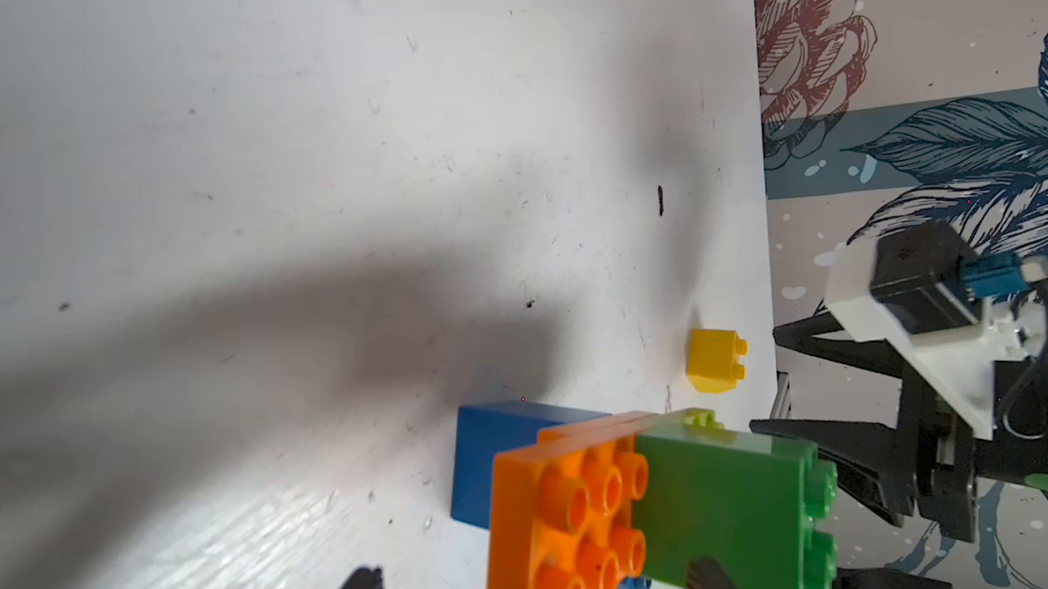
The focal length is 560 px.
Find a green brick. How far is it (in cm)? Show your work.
Location: (740, 495)
Edge pixels: (647, 488), (834, 541)
Size in pixels = √((834 − 647)² + (541 − 488)²) = 194 px
Physical size ≈ 4.2 cm
Depth = focal length × physical size ÷ size in pixels = 560 × 4.2 ÷ 194 = 12.1 cm
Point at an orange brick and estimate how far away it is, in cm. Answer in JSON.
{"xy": [568, 484], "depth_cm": 10.3}
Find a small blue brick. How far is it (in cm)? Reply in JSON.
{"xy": [502, 426], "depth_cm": 16.7}
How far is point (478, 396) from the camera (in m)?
0.180
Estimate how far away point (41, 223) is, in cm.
8.7
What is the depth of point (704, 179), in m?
0.408
